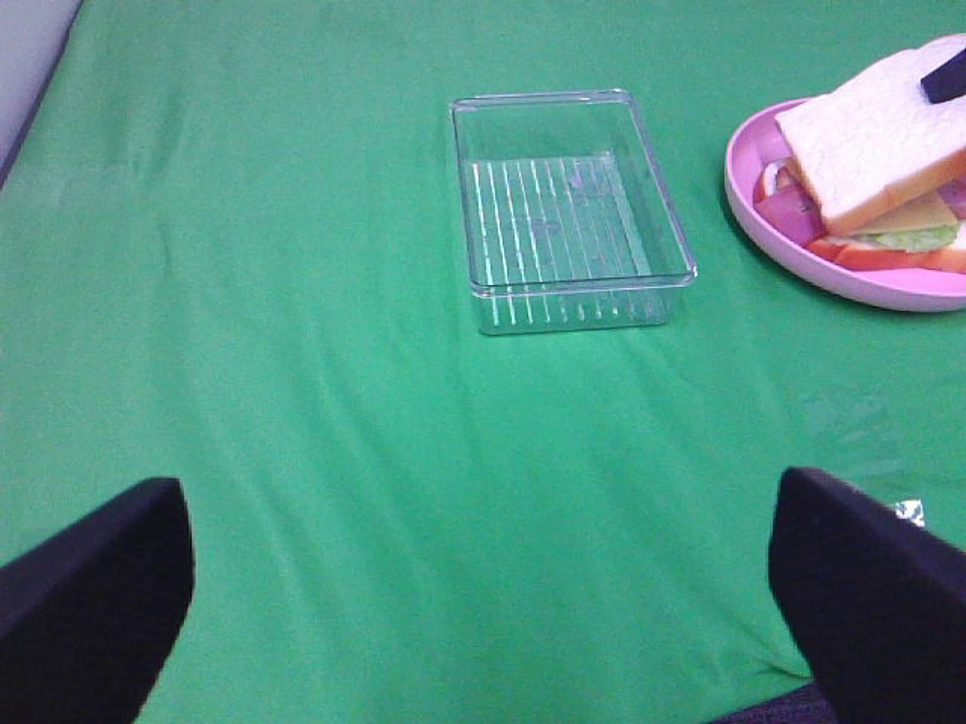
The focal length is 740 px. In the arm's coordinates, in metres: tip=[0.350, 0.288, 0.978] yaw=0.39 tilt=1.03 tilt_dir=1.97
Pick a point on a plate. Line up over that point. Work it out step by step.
Plate: pixel (758, 223)
Going straight down, the gripper lands: below the picture
Offset right in the picture ≈ 0.186 m
Offset up in the picture ≈ 0.308 m
Picture right, in the arm's axes = (cos(yaw), sin(yaw)) = (cos(0.39), sin(0.39)) = (0.925, 0.380)
Picture up, in the arm's axes = (-sin(yaw), cos(yaw)) = (-0.380, 0.925)
Move = offset right * picture right + offset up * picture up = 0.186 * (0.925, 0.380) + 0.308 * (-0.380, 0.925) = (0.055, 0.356) m
Goal = tip + move = (0.350, 0.288) + (0.055, 0.356) = (0.405, 0.644) m
Length of the move = sqrt(0.055^2 + 0.356^2) = 0.360 m
Already lined up (within 0.02 m)? 0.360 >= 0.02, so no
